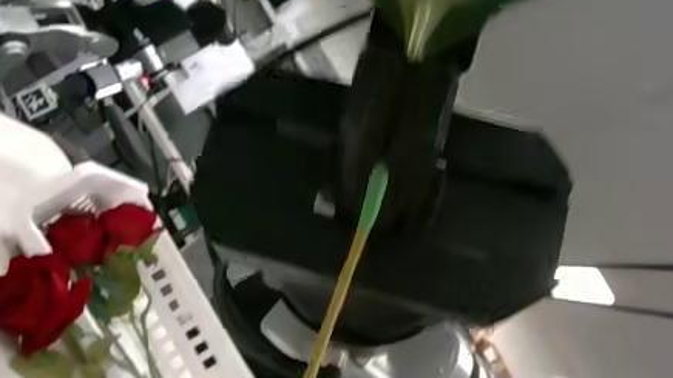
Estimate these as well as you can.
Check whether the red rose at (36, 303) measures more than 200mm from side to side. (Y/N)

N

